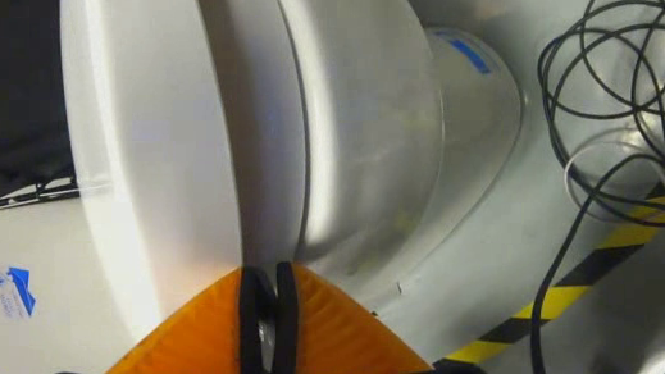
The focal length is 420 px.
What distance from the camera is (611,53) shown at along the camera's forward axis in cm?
38.0

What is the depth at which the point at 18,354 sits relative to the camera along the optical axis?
39.2cm

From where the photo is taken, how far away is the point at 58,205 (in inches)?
21.88

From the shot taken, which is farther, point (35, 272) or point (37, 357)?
point (35, 272)

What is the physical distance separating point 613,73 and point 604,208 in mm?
172

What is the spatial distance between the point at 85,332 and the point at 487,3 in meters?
0.74

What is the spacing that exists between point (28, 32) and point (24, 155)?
0.51m

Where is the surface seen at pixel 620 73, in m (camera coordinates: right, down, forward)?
(0.334, -0.121, 0.378)

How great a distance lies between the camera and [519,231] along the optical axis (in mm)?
516

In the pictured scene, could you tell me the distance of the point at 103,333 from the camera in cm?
47.2

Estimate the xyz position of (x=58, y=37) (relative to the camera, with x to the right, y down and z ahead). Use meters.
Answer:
(-0.688, -0.408, 0.828)

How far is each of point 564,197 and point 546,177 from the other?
0.04 metres

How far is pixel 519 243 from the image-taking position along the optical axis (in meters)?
0.52

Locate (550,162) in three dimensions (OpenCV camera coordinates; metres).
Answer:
(0.269, -0.022, 0.470)

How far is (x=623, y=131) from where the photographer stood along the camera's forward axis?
0.39 meters

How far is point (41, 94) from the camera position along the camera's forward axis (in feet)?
3.14

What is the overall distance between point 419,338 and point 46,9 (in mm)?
1123

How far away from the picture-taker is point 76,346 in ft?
1.45

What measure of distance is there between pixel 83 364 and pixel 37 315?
3.83 inches
